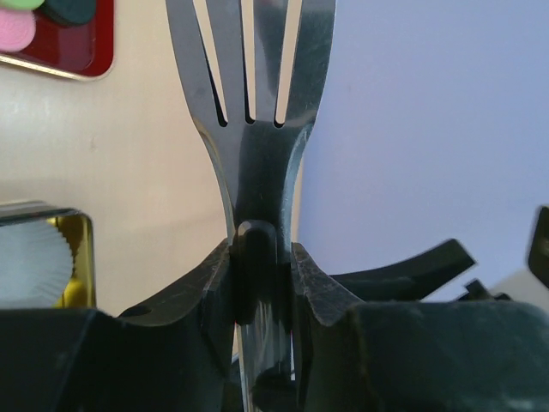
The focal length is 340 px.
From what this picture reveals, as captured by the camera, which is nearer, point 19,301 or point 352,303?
point 352,303

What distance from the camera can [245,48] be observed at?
9.7cm

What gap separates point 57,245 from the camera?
0.856 ft

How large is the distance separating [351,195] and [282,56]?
0.606 meters

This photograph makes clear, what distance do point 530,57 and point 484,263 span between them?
343 mm

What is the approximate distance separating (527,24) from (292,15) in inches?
24.54

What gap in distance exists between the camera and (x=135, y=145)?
34.3cm

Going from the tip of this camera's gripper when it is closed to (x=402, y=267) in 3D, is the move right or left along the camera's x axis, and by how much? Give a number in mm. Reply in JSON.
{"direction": "right", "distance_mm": 83}

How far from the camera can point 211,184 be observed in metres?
0.457

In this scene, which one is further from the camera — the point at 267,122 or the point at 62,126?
the point at 62,126

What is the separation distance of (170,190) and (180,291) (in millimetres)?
323

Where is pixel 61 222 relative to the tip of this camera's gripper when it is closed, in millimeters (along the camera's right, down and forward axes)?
(-159, -7, 105)

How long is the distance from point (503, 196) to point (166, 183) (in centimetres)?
54.1

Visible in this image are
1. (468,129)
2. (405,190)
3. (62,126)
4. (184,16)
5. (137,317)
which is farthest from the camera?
(405,190)

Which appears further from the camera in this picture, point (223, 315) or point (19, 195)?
point (19, 195)

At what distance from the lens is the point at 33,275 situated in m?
0.258

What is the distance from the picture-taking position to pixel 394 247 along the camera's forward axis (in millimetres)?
658

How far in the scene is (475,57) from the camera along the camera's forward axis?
0.558 m

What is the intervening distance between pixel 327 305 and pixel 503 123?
24.40 inches

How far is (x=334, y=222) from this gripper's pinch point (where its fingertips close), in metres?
0.573

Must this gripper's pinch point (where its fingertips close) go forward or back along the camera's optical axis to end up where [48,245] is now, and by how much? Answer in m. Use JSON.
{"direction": "forward", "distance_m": 0.107}

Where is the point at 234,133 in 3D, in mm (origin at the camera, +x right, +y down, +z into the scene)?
(-13, -24, 103)

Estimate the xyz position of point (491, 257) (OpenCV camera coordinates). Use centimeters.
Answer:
(37.5, 8.1, 58.3)

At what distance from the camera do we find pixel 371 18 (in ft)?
2.063

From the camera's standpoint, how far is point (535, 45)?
519mm

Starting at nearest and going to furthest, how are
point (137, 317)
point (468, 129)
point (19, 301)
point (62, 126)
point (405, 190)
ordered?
point (137, 317) → point (19, 301) → point (62, 126) → point (468, 129) → point (405, 190)

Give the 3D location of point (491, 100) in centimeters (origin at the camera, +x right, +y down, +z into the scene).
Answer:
(35.8, -18.4, 55.5)
